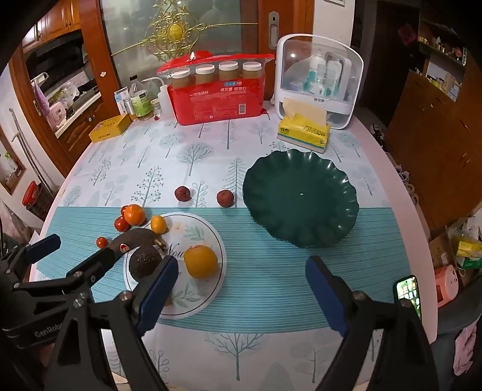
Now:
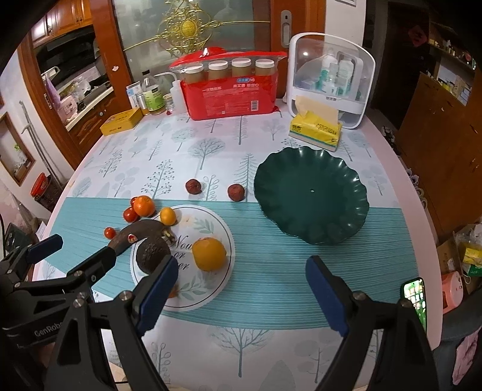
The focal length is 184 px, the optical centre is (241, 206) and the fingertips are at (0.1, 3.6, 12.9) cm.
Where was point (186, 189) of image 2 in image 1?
[176, 197]
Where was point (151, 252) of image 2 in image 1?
[144, 262]
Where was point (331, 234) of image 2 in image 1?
[322, 237]
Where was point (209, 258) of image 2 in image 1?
[201, 265]
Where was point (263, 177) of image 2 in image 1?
[252, 182]
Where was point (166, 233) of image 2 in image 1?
[157, 242]
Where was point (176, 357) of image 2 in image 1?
[174, 362]
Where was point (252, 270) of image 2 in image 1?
[244, 276]
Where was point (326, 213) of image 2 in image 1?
[316, 216]
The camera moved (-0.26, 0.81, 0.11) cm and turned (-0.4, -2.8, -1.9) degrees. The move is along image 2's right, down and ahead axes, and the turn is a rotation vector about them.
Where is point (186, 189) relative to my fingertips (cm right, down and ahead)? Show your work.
In image 1: (176, 197)
Lens distortion: small
With the camera's turn undone = (176, 197) rotated by (0.4, 2.8, 1.9) degrees = (186, 194)
Shift in y = 194 − 189 = 5 px, too small to triangulate
Depth by eye ≈ 36.3 cm
Right of the camera ≈ -11.2 cm
Down from the camera ≈ -3.5 cm
From the fingertips = (right, down, depth) − fingertips = (-11.2, -3.5, 36.3) − (0.1, 3.6, 12.9) = (-11.3, -7.1, 23.4) cm
Would the fingertips close on that exact spot? no
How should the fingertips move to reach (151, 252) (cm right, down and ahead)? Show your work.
In image 1: (144, 262)
Lens distortion: too large to triangulate
Depth by eye ≈ 25.1 cm
Right of the camera ≈ -13.7 cm
Down from the camera ≈ 7.0 cm
From the fingertips = (right, down, depth) − fingertips = (-13.7, 7.0, 25.1) − (0.1, 3.6, 12.9) = (-13.8, 3.4, 12.2) cm
Would the fingertips close on that exact spot? no
